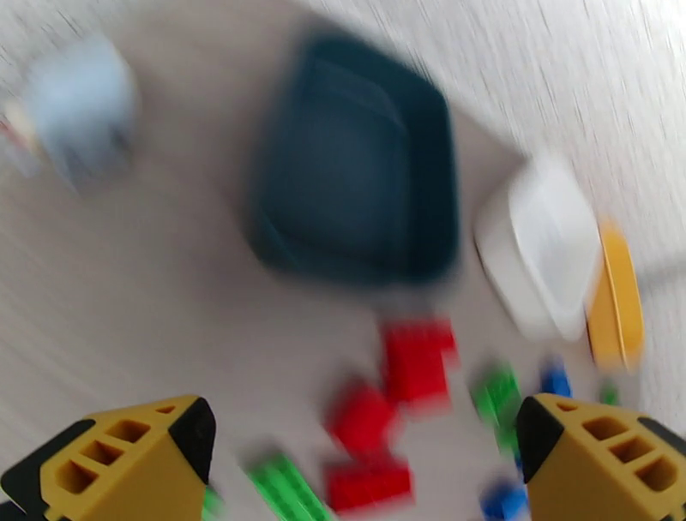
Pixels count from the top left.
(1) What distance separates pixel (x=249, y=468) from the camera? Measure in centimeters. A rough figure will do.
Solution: 20
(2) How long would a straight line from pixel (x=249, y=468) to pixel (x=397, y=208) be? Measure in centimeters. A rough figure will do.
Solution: 26
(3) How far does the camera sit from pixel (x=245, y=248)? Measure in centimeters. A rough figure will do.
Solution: 25
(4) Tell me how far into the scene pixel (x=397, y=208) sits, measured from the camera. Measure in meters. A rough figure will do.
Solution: 0.34
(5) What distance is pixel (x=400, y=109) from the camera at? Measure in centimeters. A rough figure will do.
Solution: 37
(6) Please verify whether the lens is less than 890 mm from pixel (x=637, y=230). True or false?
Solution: True
